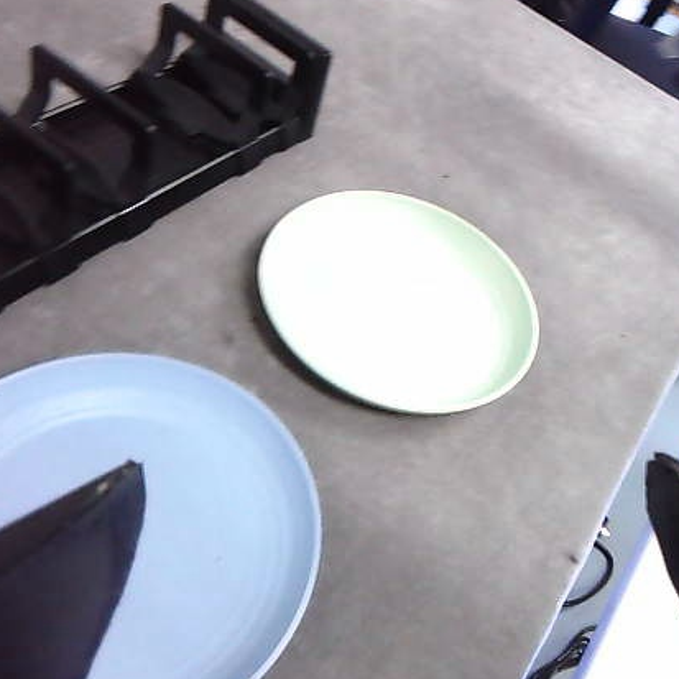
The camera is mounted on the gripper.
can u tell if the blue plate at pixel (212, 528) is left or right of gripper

Left

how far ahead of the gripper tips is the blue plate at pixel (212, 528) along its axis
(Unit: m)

0.228 m

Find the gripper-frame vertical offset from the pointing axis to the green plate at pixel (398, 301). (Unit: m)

Down 0.097 m

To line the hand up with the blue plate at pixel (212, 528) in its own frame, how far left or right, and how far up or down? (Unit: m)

Left 0.098 m, down 0.164 m

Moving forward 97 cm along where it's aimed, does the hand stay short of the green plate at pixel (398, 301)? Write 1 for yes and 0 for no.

0

